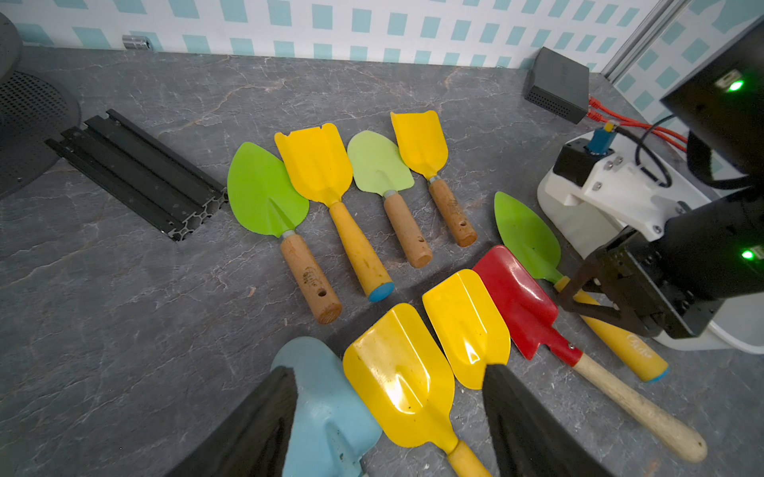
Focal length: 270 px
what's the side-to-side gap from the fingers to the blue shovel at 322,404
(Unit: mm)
From here, 46 mm left.

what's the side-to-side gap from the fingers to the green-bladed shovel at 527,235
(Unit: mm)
From here, 169 mm right.

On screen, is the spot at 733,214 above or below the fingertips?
In the photo, the spot at 733,214 is above the fingertips.

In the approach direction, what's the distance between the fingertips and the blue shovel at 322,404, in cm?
5.8 cm along the approach axis.

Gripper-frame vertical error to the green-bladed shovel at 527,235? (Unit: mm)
You'd move 61 mm down.

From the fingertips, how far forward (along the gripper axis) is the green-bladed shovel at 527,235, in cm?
That'd be 21.9 cm.

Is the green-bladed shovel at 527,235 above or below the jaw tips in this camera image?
In the camera image, the green-bladed shovel at 527,235 is above the jaw tips.

